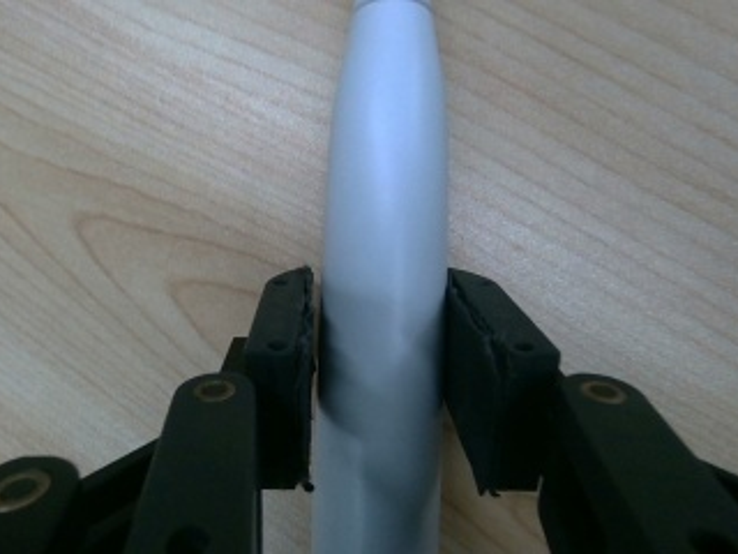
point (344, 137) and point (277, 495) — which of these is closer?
point (344, 137)

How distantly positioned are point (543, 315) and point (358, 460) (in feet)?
0.18

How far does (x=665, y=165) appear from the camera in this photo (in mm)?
113

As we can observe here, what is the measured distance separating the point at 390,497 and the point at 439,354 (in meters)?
0.03

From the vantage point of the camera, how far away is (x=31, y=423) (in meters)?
0.12

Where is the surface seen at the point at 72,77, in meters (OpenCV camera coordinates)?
(-0.072, -0.049, 0.117)

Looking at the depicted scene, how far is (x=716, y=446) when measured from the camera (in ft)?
0.37

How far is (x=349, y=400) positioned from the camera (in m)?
0.09

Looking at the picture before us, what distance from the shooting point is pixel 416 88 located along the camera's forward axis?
8.7 centimetres

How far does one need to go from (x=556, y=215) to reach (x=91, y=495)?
10.1 centimetres

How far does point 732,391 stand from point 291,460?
0.10 meters

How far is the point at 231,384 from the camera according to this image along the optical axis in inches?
2.69

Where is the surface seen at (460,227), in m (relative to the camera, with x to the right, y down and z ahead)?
(0.020, -0.011, 0.114)

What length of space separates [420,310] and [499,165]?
0.151 ft

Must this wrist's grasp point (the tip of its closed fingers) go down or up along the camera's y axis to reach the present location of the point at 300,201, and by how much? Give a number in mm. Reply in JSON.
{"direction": "up", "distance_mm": 24}

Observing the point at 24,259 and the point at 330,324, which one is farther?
the point at 24,259

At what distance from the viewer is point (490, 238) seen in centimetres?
11.4

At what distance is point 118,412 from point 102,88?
7.8 centimetres

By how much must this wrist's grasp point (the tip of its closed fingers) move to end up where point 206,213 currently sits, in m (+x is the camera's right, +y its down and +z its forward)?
(-0.039, -0.021, 0.003)

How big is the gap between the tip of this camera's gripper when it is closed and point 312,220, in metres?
0.02

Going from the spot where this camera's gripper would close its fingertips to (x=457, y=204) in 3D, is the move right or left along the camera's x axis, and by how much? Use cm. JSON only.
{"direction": "right", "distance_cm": 1.9}

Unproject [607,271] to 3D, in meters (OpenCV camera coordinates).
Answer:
(0.052, -0.001, 0.113)

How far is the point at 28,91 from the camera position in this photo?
11.7 centimetres

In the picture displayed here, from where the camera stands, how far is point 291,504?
115mm

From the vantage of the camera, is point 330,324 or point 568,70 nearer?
point 330,324
